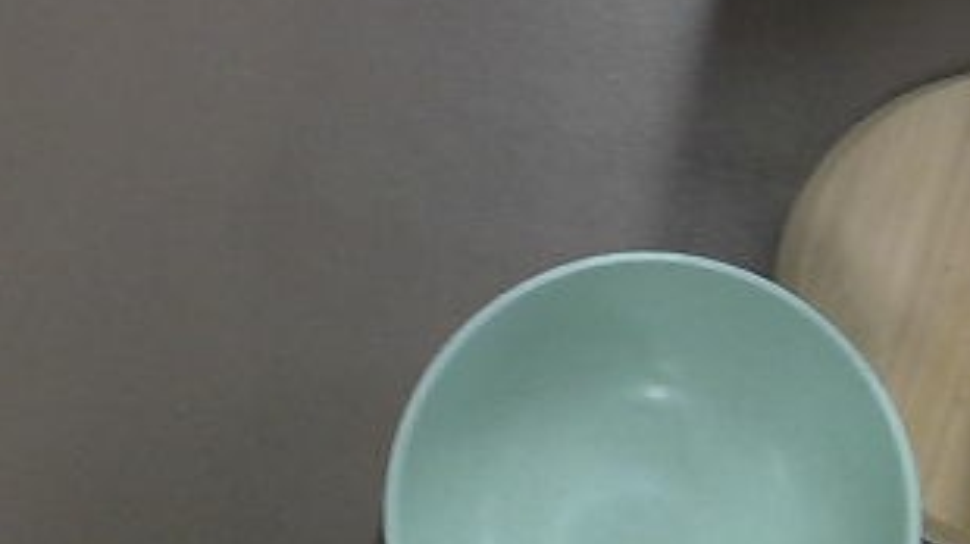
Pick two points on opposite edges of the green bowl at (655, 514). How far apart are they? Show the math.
Physical size ≈ 13.3 cm
Edges: (386, 520), (918, 520)
Apparent size = 918 - 386 = 532 px
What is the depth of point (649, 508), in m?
0.405
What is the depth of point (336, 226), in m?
0.436
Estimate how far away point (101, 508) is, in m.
0.415
